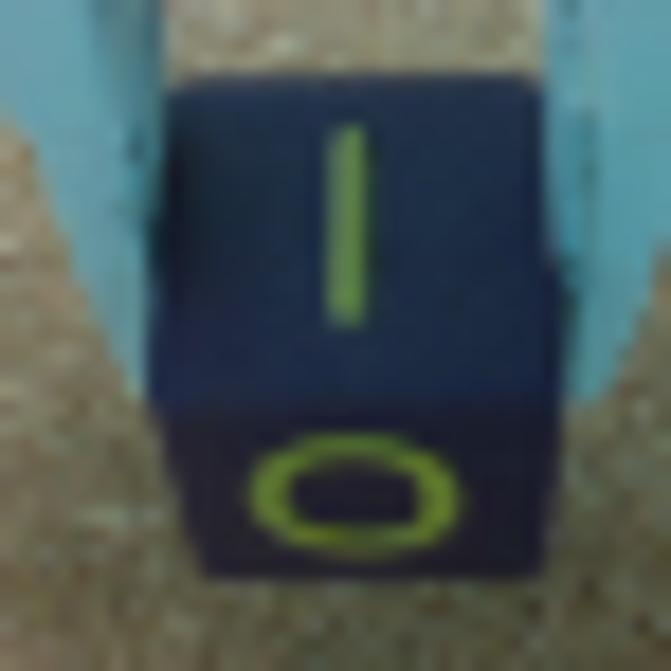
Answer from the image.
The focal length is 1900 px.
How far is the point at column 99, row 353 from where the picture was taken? ~24.2 cm
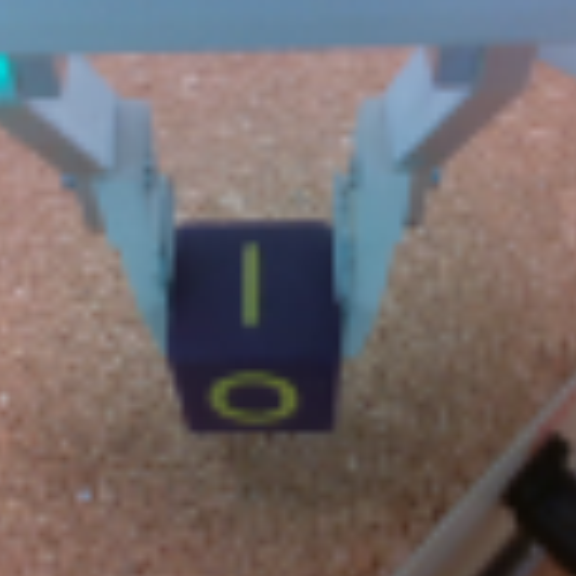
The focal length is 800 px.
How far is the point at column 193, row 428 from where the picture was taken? ~22.0 cm
